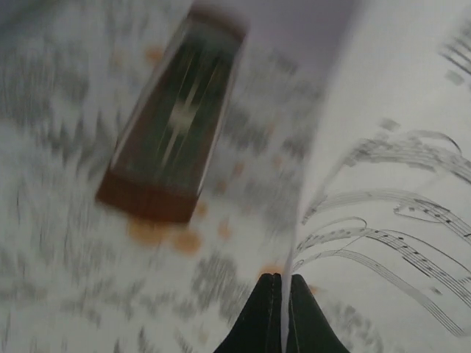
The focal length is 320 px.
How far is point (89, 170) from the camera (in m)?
0.313
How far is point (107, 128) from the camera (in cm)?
34.2
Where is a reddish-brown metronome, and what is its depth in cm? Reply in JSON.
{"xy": [169, 132], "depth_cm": 24.1}
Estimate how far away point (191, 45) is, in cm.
19.4
